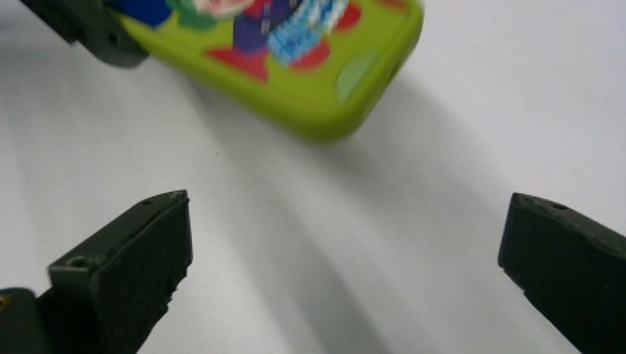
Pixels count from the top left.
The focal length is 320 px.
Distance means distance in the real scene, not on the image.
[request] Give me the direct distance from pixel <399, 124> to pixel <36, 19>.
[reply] Close to 29.2 centimeters.
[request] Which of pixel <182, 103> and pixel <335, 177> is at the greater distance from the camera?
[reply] Pixel <182, 103> lies farther out.
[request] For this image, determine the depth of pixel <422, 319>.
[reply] It's 13.9 centimeters away.
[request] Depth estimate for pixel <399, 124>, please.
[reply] Looks like 18.4 centimeters.
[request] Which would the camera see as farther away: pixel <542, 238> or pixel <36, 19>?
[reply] That would be pixel <36, 19>.
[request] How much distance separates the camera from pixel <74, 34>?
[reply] I'd estimate 11.3 centimeters.
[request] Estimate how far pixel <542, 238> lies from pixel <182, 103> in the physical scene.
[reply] Around 19.6 centimeters, point to point.
